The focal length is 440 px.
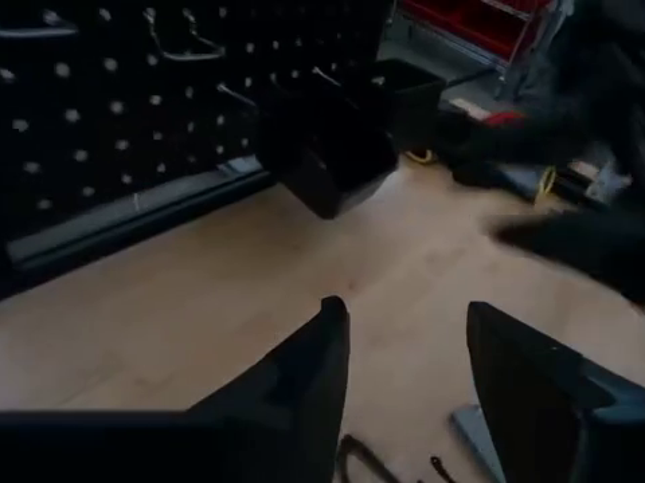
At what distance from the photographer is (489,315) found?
9.0 centimetres

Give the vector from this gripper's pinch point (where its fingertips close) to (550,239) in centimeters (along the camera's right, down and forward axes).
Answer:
(6.8, -2.1, 5.4)

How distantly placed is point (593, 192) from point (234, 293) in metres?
0.547

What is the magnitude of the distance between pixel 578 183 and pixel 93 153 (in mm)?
640

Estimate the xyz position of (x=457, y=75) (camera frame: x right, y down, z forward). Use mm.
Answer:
(1095, -1344, 3433)

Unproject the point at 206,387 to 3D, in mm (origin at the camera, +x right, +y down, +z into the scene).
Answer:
(-82, 105, 319)

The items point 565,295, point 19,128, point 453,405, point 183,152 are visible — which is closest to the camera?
point 19,128

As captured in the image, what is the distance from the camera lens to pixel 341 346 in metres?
0.088

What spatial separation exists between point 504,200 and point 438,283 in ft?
0.762

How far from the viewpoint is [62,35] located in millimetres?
295

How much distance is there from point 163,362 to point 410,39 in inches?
153.10

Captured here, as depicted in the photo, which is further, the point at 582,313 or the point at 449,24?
the point at 449,24

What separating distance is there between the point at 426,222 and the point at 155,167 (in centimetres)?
30.3

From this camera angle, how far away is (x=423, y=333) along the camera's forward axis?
15.29 inches

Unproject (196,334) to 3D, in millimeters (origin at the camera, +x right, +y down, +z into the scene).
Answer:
(-97, 73, 351)

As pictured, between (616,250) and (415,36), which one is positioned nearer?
(616,250)

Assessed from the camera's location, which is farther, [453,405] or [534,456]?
[453,405]

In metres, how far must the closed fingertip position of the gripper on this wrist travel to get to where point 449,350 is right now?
0.296

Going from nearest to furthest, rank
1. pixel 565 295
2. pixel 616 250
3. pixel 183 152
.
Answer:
1. pixel 616 250
2. pixel 183 152
3. pixel 565 295

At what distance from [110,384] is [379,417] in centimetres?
19.1

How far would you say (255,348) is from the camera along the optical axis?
13.80 inches

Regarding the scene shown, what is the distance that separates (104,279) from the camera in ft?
1.237

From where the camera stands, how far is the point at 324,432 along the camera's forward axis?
0.076m

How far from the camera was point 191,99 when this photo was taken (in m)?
0.393

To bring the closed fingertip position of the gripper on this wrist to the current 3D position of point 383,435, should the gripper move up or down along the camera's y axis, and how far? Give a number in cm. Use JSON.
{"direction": "down", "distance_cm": 12.1}

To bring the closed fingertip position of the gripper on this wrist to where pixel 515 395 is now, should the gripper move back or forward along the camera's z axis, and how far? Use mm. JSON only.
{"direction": "back", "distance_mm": 33}

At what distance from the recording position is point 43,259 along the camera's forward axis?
0.359 m
